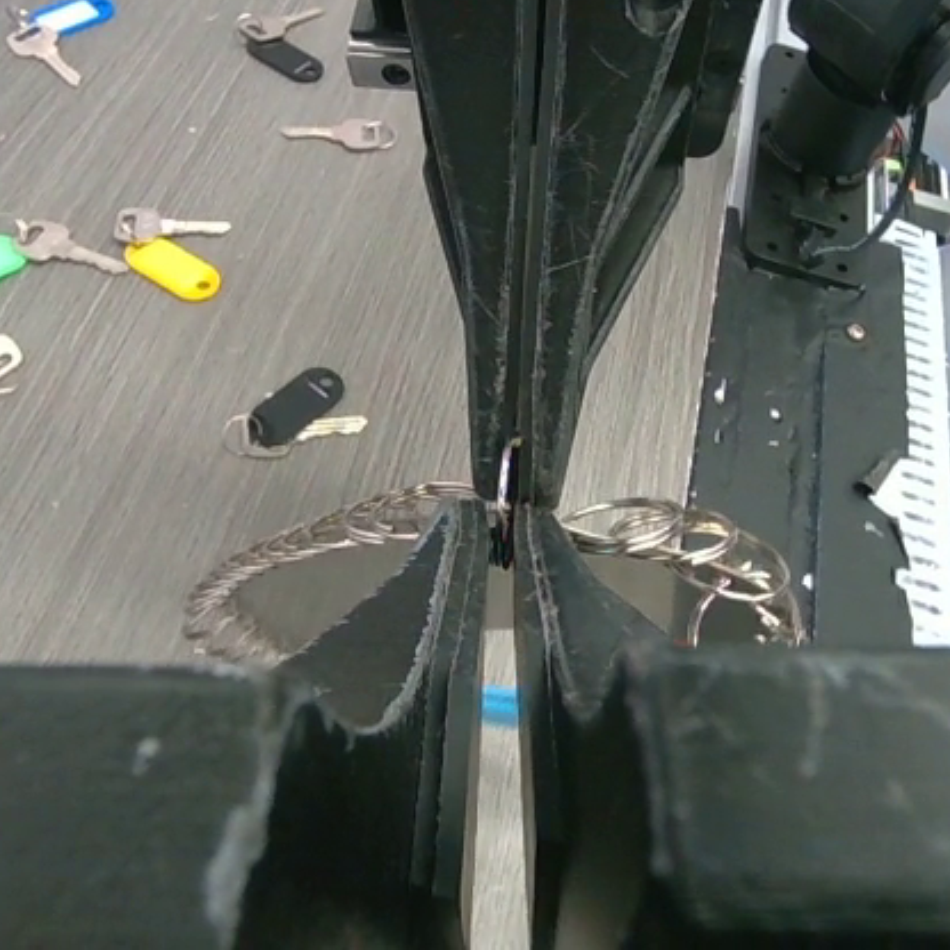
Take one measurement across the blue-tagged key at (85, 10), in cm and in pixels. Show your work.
True span ≈ 3.8 cm
Edge pixels: (45, 24), (110, 2)
Span in pixels = √((110 − 45)² + (24 − 2)²) = 69 px
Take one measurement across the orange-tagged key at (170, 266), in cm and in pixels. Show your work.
True span ≈ 4.6 cm
Edge pixels: (133, 245), (216, 293)
Span in pixels = √((216 − 133)² + (293 − 245)²) = 96 px
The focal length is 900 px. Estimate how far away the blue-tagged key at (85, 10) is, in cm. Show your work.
Depth = focal length × true span / span in pixels = 900 × 3.8 / 69 = 49.6 cm
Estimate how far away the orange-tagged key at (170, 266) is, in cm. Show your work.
Depth = focal length × true span / span in pixels = 900 × 4.6 / 96 = 43.1 cm
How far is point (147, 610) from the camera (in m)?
0.335
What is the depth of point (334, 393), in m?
0.396
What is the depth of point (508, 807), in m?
0.321
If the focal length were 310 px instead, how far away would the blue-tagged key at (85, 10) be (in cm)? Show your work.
Depth = focal length × true span / span in pixels = 310 × 3.8 / 69 = 17.1 cm
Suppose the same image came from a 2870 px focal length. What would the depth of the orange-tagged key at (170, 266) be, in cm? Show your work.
Depth = focal length × true span / span in pixels = 2870 × 4.6 / 96 = 137.5 cm
